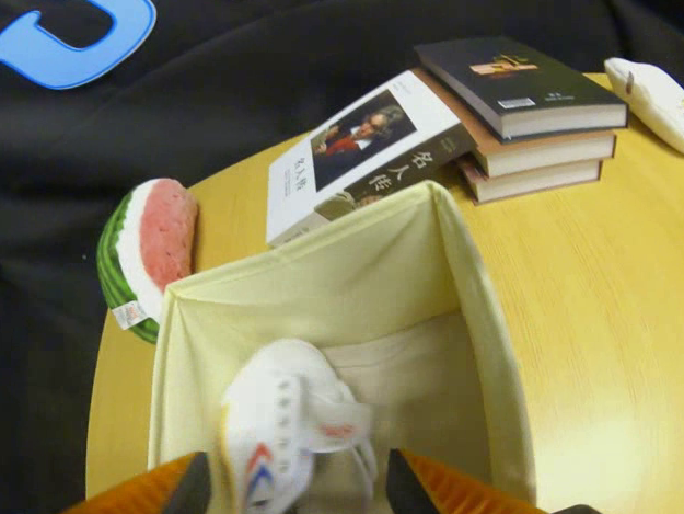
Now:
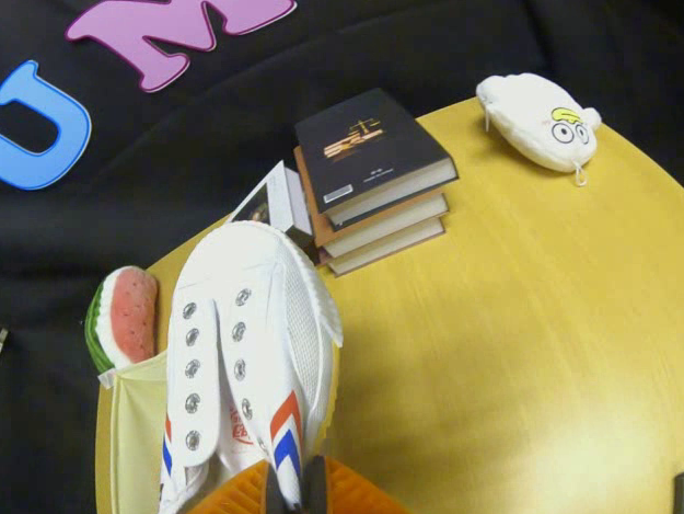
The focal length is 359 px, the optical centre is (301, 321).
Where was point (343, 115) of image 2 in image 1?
[475, 48]
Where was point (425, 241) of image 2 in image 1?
[579, 184]
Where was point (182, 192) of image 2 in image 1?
[243, 108]
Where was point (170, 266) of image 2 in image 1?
[216, 187]
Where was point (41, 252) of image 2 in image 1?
[52, 167]
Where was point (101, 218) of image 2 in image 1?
[136, 129]
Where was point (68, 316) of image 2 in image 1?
[68, 247]
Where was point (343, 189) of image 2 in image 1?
[521, 100]
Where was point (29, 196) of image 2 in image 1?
[54, 99]
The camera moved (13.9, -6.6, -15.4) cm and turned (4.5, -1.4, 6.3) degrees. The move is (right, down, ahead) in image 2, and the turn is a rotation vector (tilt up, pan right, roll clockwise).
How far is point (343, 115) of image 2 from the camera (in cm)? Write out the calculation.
Same point in image 1: (475, 48)
Lens distortion: too large to triangulate
Depth by eye ≈ 49.1 cm
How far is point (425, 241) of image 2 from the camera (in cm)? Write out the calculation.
Same point in image 1: (579, 184)
Lens distortion: too large to triangulate
Depth by eye ≈ 45.8 cm
